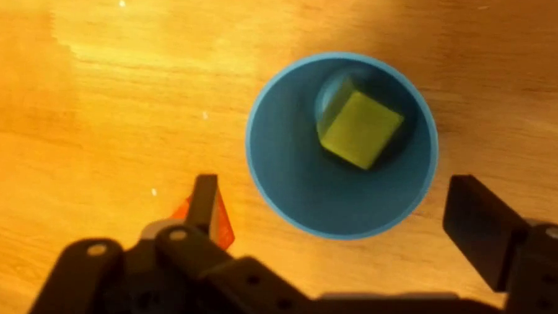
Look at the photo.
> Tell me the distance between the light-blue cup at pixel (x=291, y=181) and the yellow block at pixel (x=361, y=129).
2.0 inches
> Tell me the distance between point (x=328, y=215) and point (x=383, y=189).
1.2 inches
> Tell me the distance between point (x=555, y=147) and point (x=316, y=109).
4.8 inches
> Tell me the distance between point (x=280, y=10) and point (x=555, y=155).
6.4 inches
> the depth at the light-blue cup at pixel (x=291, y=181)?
8.6 inches
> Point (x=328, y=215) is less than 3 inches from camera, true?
no
